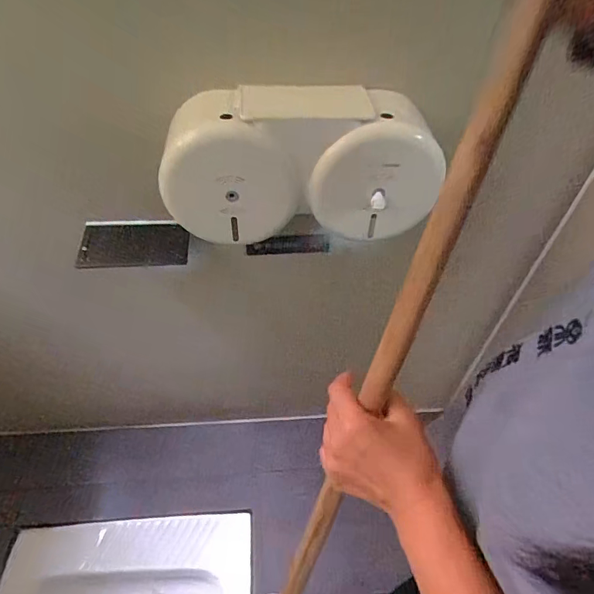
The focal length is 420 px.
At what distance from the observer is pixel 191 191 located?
537mm

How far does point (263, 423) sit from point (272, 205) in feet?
2.731

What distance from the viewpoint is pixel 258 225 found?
0.586 metres

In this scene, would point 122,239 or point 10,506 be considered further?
point 10,506

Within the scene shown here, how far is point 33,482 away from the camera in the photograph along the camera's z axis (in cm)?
106.3

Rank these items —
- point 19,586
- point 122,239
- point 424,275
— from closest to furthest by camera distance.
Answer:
point 424,275 < point 122,239 < point 19,586

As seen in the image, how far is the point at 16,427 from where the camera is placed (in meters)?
1.089

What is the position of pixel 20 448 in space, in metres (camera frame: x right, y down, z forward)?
(-0.708, 0.387, 1.087)

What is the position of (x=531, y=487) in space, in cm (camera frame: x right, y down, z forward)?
(14.4, 11.7, 26.1)

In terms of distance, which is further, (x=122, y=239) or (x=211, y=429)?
(x=211, y=429)

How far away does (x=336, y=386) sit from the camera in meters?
0.361

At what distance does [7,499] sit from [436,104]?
1.273 meters

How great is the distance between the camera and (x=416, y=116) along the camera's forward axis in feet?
1.645

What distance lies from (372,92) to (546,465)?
485 mm

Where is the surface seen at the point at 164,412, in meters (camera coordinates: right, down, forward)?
(-0.368, 0.320, 1.180)

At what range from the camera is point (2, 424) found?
107.6cm

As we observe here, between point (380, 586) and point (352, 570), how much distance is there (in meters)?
0.064

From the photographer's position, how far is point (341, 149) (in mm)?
507

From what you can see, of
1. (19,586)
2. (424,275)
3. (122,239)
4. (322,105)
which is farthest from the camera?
(19,586)

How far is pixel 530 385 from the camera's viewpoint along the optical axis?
0.286 m

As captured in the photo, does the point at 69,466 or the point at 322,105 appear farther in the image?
the point at 69,466

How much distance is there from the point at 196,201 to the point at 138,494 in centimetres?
88.4

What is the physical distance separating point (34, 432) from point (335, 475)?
107.2 cm
